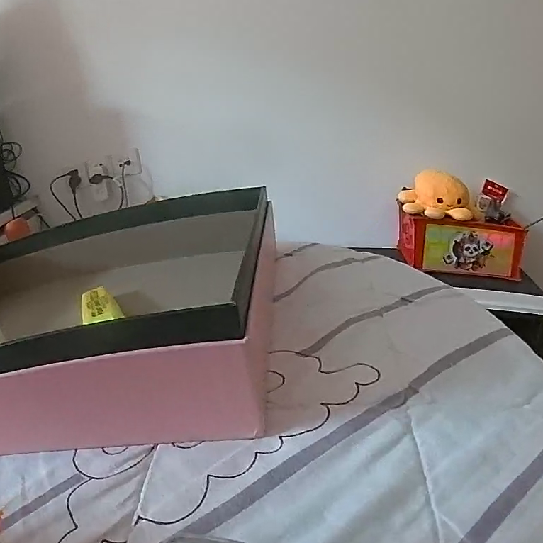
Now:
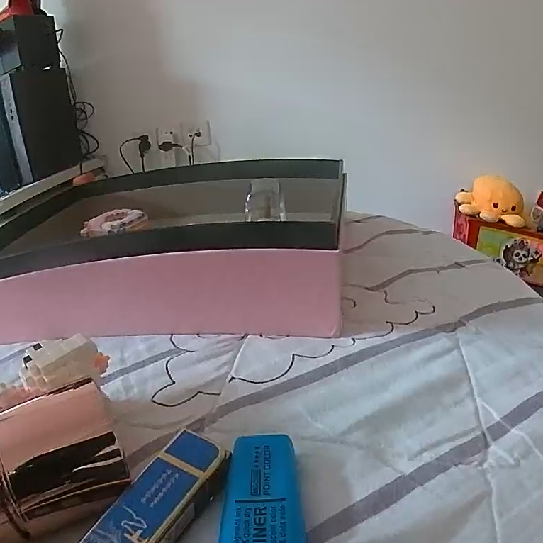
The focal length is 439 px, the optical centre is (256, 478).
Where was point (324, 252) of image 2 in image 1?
[229, 343]
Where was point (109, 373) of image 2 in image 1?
[8, 519]
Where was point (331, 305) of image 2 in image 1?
[247, 403]
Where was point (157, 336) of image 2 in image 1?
[61, 454]
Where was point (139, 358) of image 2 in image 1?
[40, 490]
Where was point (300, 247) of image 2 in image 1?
[199, 341]
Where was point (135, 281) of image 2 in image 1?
[24, 398]
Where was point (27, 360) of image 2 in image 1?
out of view
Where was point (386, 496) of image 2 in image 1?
out of view
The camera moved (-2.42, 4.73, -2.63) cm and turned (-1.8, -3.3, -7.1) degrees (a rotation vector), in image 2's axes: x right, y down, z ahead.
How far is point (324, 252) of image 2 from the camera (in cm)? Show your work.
Match in image 1: (229, 343)
Lens distortion: too large to triangulate
Estimated depth: about 17.1 cm
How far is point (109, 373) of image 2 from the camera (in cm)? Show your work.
Match in image 1: (8, 519)
Lens distortion: too large to triangulate
Estimated depth: about 19.8 cm
